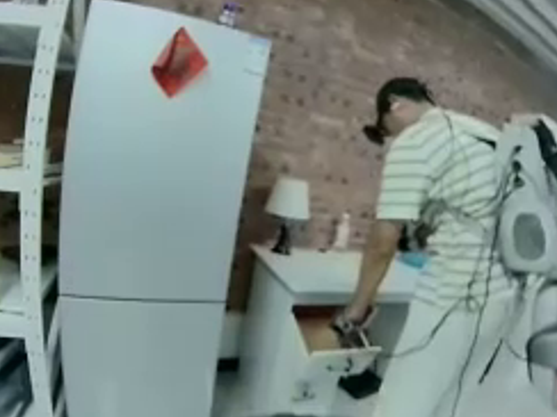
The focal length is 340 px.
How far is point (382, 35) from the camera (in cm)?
178.5
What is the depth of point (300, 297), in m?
1.31
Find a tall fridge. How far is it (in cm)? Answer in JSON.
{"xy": [154, 229], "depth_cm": 98.4}
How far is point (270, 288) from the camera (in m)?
1.52
